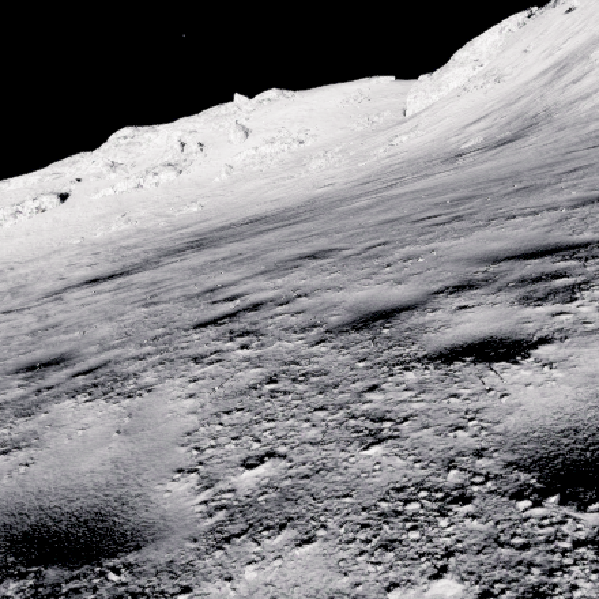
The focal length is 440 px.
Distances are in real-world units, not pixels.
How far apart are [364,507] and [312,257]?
5.65 meters

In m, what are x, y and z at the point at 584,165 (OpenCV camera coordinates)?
(6.32, -2.99, 9.08)

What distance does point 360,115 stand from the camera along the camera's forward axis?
163ft

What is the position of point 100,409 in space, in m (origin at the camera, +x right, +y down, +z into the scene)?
(-1.53, 0.81, 3.56)

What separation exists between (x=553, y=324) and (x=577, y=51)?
36406 mm

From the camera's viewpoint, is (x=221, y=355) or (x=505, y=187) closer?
(x=221, y=355)

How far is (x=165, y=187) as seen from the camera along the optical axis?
5162 cm

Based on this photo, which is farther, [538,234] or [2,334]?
[2,334]

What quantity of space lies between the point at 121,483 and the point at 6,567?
53 centimetres

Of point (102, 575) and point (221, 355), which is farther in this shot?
point (221, 355)

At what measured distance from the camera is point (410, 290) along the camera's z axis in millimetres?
4055

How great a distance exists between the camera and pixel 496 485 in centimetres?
168

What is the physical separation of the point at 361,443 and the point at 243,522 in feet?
2.04

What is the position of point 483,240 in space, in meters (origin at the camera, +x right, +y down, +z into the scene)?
(2.18, -0.72, 5.01)

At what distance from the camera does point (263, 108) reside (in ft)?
206

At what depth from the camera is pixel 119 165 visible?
2352 inches

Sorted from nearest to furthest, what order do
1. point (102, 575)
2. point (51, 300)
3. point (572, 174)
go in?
1. point (102, 575)
2. point (572, 174)
3. point (51, 300)

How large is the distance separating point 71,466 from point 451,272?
340cm

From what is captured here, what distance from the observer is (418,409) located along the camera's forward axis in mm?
2277

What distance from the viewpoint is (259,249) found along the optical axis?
1065 cm

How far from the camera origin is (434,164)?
23536mm

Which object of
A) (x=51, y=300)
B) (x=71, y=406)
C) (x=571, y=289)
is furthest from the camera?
(x=51, y=300)

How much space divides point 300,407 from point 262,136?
56.4m
